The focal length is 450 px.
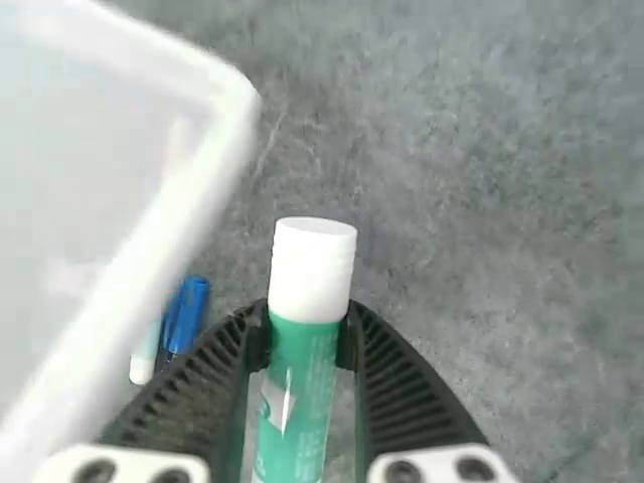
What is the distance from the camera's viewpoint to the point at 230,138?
0.25 metres

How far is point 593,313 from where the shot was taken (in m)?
0.24

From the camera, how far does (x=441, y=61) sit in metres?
0.25

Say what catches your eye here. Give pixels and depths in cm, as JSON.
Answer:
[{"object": "glue stick", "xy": [302, 332], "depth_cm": 12.1}]

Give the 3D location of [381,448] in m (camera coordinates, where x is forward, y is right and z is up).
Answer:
(0.082, 0.009, -0.037)

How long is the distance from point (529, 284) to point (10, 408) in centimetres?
29.2

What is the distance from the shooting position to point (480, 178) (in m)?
0.24

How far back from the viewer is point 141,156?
0.832 ft

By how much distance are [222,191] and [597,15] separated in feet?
0.74

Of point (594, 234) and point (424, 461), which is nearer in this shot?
point (424, 461)

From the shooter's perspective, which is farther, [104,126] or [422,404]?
[104,126]

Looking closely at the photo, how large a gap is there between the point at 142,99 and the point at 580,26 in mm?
244

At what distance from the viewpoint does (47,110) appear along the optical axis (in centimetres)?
26.0

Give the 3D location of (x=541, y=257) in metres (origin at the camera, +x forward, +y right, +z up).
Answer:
(0.241, 0.111, -0.008)

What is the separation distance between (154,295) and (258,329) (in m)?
0.15

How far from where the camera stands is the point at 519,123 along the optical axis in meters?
0.24

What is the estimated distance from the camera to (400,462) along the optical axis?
0.08m
